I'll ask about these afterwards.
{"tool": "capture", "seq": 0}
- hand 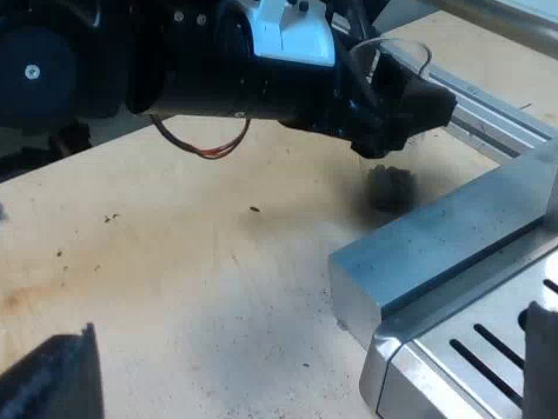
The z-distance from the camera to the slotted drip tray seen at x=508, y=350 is 33.0 centimetres.
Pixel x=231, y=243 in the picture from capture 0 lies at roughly 49.9 centimetres from the camera.
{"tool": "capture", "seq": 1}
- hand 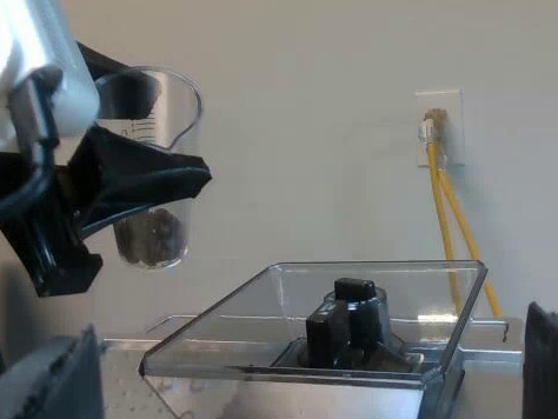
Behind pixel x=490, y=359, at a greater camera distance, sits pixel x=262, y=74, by 80.9 centimetres.
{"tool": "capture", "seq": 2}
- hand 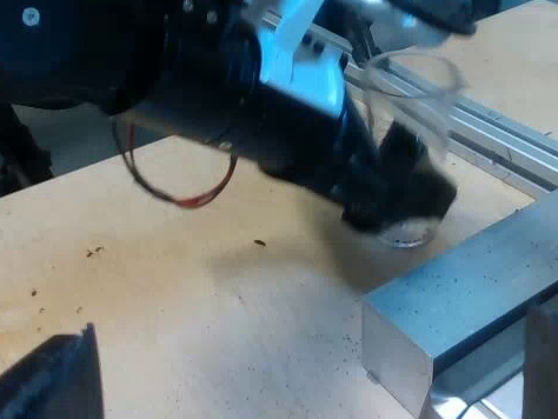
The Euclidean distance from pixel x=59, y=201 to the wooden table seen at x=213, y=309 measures 16.7 centimetres.
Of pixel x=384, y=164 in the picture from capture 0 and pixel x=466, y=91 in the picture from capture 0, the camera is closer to pixel x=384, y=164 in the picture from capture 0.
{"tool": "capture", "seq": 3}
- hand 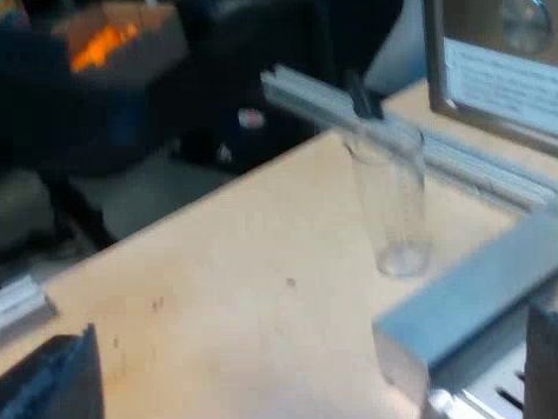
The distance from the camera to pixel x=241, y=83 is 109.8 centimetres.
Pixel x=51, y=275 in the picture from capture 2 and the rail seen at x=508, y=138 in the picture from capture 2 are 31.4 centimetres apart.
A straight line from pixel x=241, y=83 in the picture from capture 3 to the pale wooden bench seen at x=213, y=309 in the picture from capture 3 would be 60.3 centimetres long.
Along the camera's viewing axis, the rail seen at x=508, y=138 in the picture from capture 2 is 49.0 centimetres out.
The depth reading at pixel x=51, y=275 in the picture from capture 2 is 45.6 centimetres.
